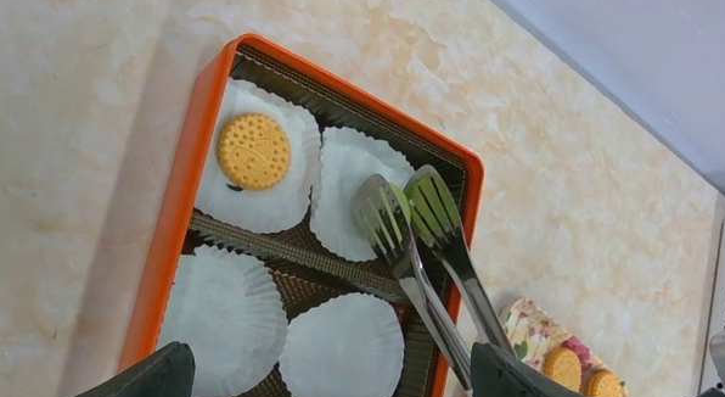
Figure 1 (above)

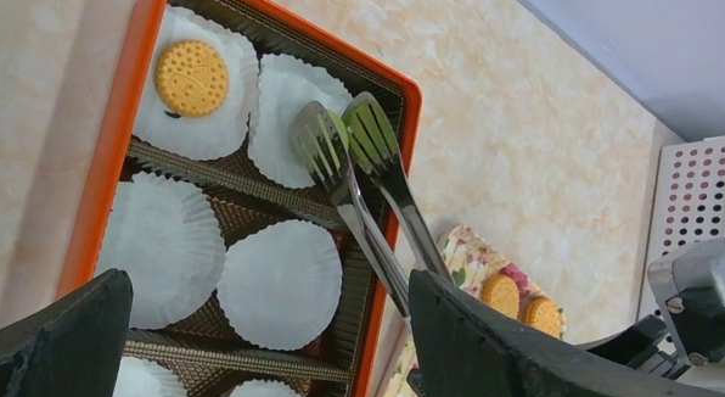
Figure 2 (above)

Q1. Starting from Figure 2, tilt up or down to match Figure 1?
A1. Up

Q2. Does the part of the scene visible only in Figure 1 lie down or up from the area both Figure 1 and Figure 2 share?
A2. Up

